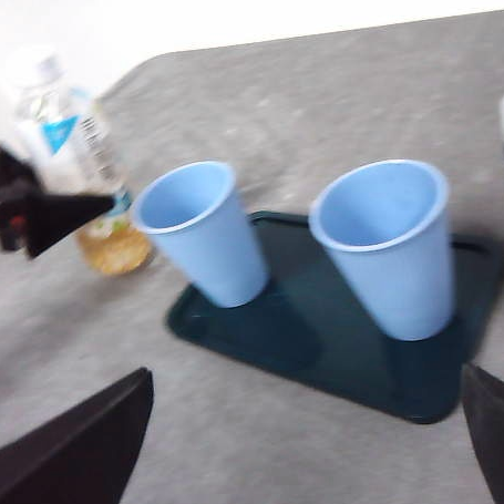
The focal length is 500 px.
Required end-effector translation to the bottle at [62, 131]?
0.195 m to the left, 0.024 m up, 0.308 m forward
